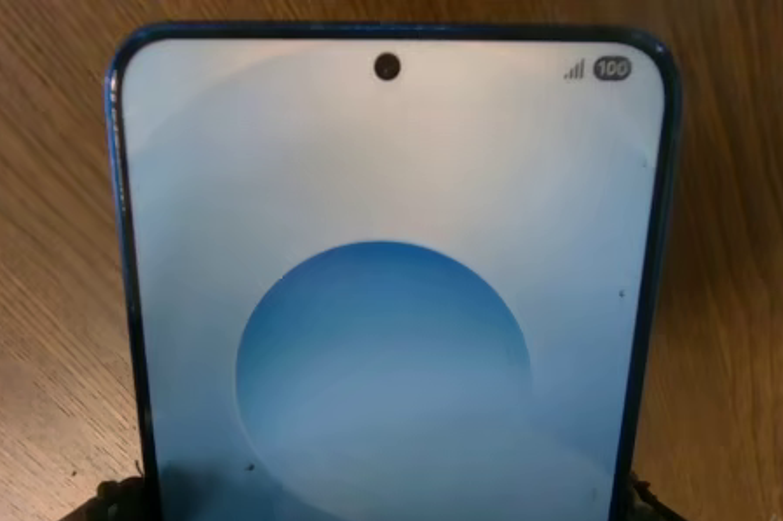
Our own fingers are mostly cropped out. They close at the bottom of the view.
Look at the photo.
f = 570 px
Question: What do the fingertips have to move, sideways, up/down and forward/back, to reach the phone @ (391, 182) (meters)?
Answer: 0.000m to the right, then 0.055m up, then 0.006m forward.

